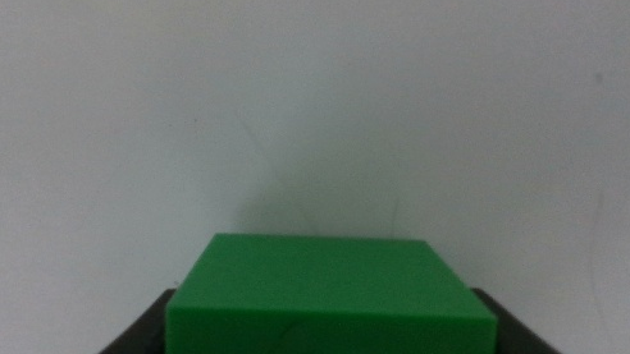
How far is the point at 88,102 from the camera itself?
5.45 inches

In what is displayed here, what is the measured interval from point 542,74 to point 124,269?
113 mm

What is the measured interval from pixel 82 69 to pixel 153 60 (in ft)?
0.056

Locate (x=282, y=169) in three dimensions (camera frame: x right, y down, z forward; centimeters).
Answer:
(-0.8, -0.2, 14.3)

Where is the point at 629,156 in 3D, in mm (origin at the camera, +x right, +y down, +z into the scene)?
(76, -5, 145)

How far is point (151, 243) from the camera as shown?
0.144 m

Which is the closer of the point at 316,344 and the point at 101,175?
the point at 316,344

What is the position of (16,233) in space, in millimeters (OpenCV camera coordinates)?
(-75, 14, 142)

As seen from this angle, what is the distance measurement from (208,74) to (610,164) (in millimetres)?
100

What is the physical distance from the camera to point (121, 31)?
137 millimetres

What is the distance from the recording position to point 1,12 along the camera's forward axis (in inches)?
5.27

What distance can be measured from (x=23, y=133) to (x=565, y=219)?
134mm

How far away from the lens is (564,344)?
15.2 centimetres

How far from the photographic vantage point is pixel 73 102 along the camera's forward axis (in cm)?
13.8

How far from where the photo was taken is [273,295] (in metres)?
0.100

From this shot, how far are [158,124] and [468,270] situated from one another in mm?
85

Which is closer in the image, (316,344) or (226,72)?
(316,344)

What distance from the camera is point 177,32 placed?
138 millimetres

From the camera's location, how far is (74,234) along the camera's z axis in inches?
5.62

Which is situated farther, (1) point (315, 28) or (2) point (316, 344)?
(1) point (315, 28)

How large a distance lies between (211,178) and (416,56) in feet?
0.189
